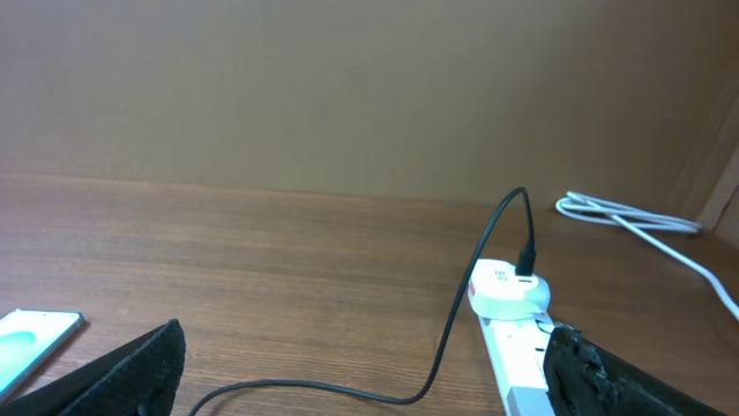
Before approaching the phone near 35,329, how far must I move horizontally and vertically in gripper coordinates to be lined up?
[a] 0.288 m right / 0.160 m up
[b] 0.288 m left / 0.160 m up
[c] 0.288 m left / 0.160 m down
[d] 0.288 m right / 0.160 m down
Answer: [c]
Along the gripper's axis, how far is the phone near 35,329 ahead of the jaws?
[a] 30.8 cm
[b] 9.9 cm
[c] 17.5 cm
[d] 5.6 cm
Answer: [c]
